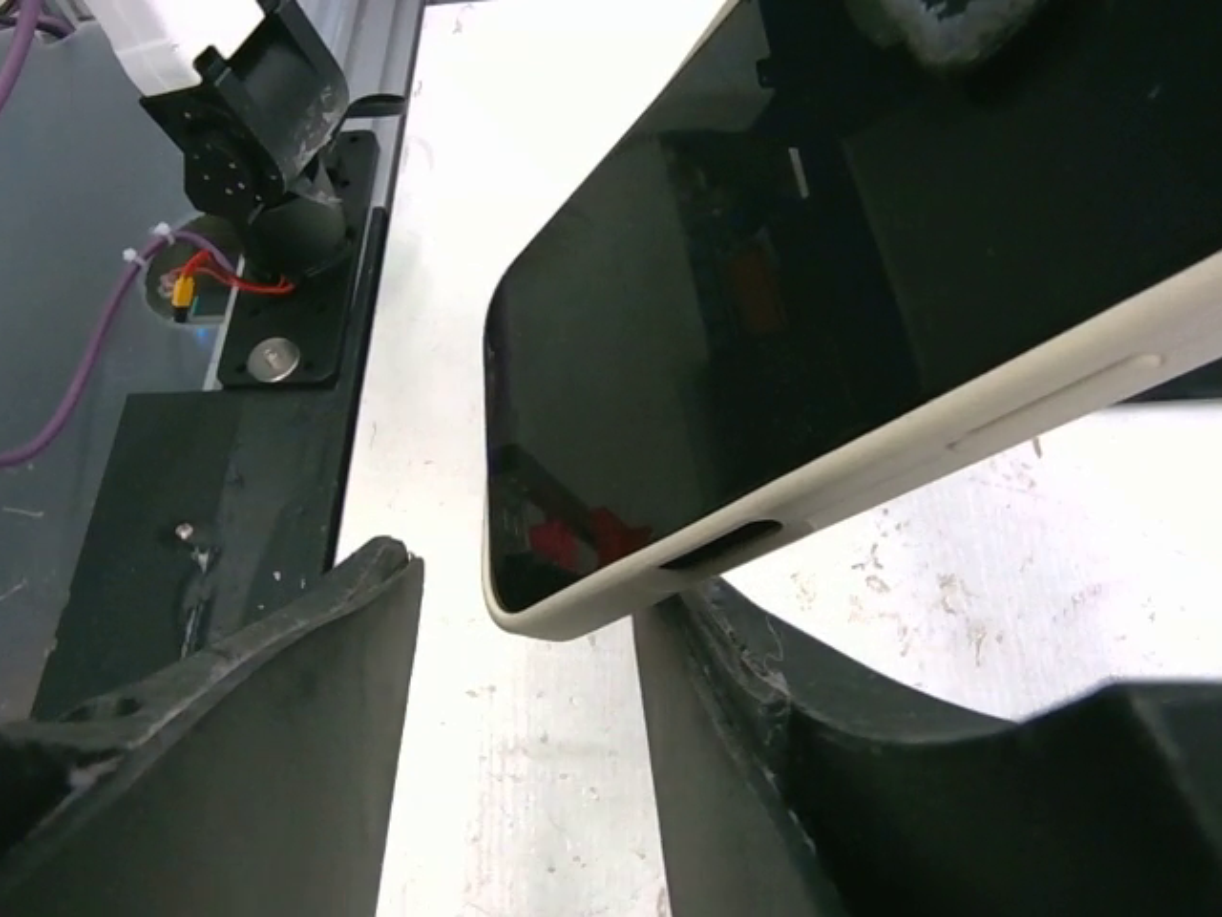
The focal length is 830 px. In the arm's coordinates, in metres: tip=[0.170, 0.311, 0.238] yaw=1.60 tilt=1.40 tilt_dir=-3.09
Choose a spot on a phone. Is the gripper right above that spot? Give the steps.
Phone: at (632, 383)
Spot straight below the gripper: (521, 558)
Offset right in the image: about 0.021 m
Offset up in the image: about 0.008 m
Image right, in the arm's axes = (cos(yaw), sin(yaw)) = (cos(1.60), sin(1.60)) = (-0.029, 1.000)
Image up, in the arm's axes = (-sin(yaw), cos(yaw)) = (-1.000, -0.029)
Move = offset right * image right + offset up * image up = 0.021 * (-0.029, 1.000) + 0.008 * (-1.000, -0.029) = (-0.009, 0.021) m
New position = tip + move = (0.170, 0.311) + (-0.009, 0.021) = (0.161, 0.332) m
Distance to move = sqrt((-0.009)^2 + 0.021^2) = 0.023 m
Lined up (within 0.02 m)? 0.023 >= 0.02, so no
